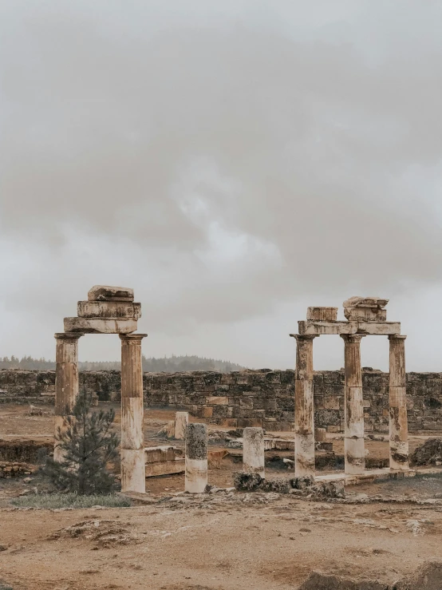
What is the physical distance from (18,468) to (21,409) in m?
11.8

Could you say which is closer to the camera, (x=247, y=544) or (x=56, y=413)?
(x=247, y=544)

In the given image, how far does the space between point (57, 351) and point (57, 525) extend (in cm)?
607

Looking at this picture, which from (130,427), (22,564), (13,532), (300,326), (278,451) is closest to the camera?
(22,564)

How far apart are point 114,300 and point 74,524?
6.24 metres

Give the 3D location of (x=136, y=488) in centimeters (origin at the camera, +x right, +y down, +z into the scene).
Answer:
(-191, 438, 1684)

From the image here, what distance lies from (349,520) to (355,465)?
28.6ft

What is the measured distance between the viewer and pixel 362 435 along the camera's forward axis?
21.0m

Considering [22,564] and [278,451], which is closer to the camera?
[22,564]

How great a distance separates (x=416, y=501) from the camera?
14555 mm

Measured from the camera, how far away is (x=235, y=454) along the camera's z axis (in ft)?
77.5

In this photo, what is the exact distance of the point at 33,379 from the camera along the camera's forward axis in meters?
31.9

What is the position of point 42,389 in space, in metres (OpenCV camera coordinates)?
(-7.68, 4.06, 31.97)

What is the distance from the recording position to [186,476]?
17453mm

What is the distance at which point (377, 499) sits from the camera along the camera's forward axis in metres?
14.6

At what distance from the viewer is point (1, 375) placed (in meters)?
32.0

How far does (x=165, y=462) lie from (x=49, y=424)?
727 centimetres

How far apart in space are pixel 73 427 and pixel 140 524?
4789 mm

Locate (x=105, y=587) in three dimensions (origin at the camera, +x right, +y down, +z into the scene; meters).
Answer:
(-1.30, 3.28, 8.34)

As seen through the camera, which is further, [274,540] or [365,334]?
[365,334]

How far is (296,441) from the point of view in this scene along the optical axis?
20.0 m

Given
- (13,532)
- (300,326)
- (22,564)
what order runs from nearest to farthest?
(22,564) < (13,532) < (300,326)

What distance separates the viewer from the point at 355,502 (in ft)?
46.4
